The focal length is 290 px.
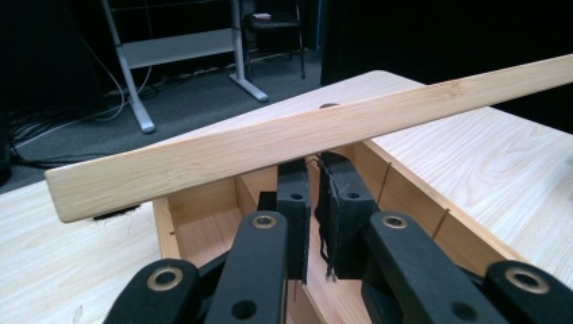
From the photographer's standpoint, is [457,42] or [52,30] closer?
[457,42]

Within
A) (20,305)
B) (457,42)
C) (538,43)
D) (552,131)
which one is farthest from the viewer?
(457,42)

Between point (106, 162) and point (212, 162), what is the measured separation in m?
0.03

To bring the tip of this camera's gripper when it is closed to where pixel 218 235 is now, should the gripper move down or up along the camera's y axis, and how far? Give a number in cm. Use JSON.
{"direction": "down", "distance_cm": 7.0}

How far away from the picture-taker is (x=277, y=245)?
0.06 m

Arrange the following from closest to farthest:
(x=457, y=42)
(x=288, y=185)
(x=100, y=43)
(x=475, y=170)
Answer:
(x=288, y=185)
(x=475, y=170)
(x=457, y=42)
(x=100, y=43)

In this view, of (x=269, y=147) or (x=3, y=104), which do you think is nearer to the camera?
(x=269, y=147)

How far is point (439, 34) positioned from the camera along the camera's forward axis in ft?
3.54

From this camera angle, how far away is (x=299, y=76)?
2.39 metres

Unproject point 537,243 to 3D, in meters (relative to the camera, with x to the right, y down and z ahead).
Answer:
(0.265, 0.086, 0.308)

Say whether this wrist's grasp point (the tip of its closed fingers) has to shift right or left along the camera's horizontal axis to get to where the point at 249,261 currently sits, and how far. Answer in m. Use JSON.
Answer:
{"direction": "left", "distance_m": 0.017}

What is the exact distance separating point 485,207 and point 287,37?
2.71 meters

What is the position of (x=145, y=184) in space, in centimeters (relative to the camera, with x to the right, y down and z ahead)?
(-3.6, 0.6, 7.5)

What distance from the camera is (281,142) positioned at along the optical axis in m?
0.09

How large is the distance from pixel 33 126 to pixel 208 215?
1994 millimetres

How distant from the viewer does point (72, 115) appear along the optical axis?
182.5 cm

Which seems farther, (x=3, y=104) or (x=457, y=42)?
(x=3, y=104)

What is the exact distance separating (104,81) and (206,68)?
78.0 cm

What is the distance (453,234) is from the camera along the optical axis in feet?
0.77

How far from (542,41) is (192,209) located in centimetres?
106.0

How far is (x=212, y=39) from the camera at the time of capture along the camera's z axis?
2.01 m

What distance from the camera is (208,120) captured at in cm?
178.7

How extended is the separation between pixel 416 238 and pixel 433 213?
0.21 m

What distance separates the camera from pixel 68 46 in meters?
1.45

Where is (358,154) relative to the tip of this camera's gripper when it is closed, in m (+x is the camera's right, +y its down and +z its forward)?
(0.072, -0.016, 0.220)

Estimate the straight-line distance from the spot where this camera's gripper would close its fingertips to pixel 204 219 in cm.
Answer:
24.3

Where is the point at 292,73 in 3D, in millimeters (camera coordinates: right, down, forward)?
(49, -742, 2449)
